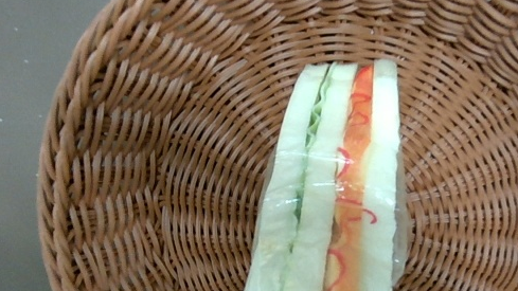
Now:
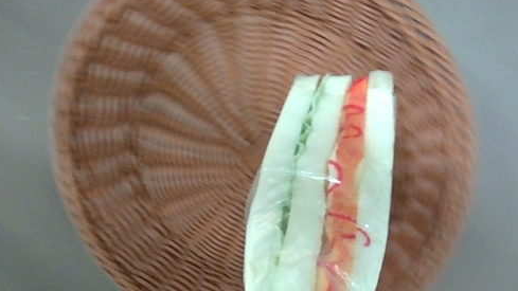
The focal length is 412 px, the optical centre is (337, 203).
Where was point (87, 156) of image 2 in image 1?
[88, 189]
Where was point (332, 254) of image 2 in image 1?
moved
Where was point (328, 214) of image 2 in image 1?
moved
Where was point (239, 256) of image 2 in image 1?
out of view
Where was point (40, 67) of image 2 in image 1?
[35, 53]
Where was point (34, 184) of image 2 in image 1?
out of view
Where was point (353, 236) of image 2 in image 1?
moved
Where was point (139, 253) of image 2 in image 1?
out of view
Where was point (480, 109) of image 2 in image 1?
out of view
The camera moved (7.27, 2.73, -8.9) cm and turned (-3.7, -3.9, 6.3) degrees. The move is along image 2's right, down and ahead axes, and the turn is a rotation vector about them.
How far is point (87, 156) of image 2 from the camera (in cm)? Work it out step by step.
In image 1: (88, 189)
Lens distortion: small
Without the rotation = (88, 189) rotated by (3.7, 3.9, -6.3) degrees = (123, 188)
Parallax in x = 123 − 87 = 36 px
Pixels from centre = 123 − 337 = -214 px
Depth = (focal length × move right − pixels from centre × move ahead) / parallax = (412 × 7.27 − (-214) × (-8.9)) / 36 = (2995.24 − 1904.6) / 36 = 1090.64 / 36 = 30.3 cm
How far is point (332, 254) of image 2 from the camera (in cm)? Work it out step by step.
In image 1: it moved, so can't triangulate
Depth ≈ 14.4 cm
